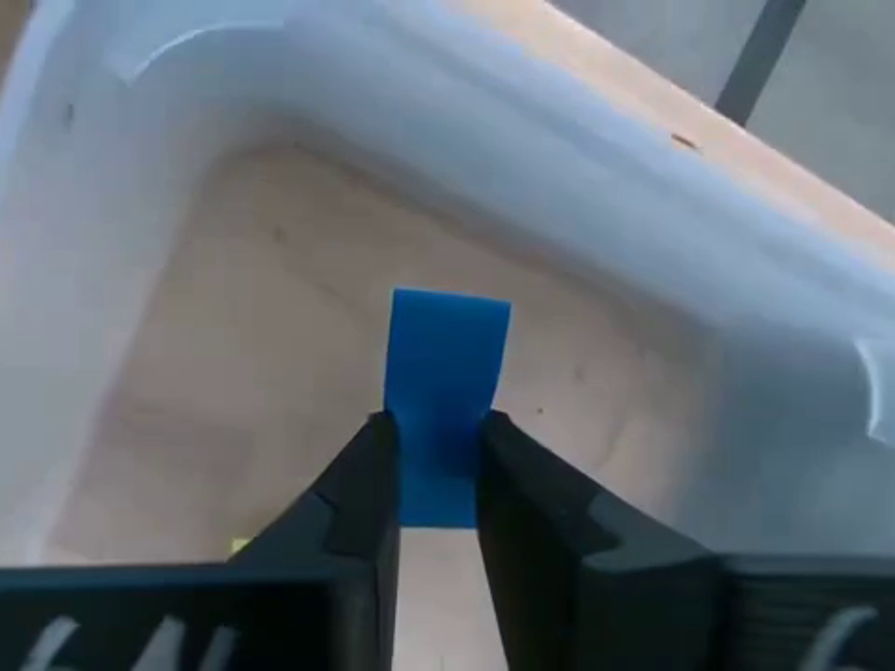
[request] For a two-finger grasp, how wide is the blue eraser at (450, 373) (inches)?
[reply] 0.7 inches.
[request] What is the depth value of the blue eraser at (450, 373) (inches)?
[reply] 3.9 inches.
